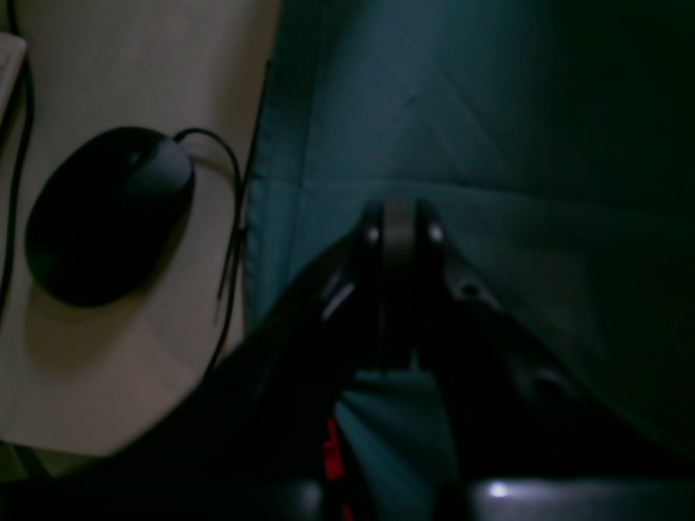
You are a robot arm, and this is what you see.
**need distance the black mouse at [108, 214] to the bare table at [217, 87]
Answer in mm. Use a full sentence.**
The segment joining the black mouse and the bare table has a length of 99 mm.

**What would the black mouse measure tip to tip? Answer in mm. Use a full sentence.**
At its longest, the black mouse measures roughly 104 mm.

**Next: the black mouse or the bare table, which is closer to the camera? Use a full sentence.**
Looking at the black mouse and the bare table, what sits nearer the lens is the black mouse.

